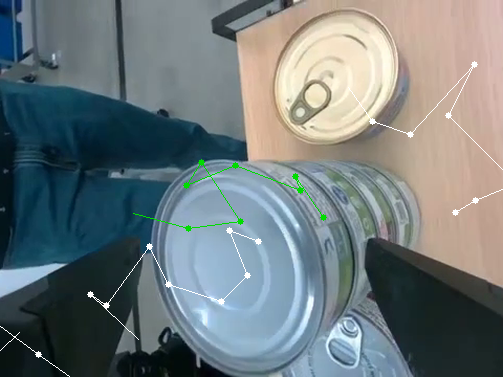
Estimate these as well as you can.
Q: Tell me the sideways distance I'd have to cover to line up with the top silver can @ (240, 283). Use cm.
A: About 0.5 cm left, I think.
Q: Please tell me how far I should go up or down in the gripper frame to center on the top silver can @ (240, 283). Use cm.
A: I'd say 2.0 cm down.
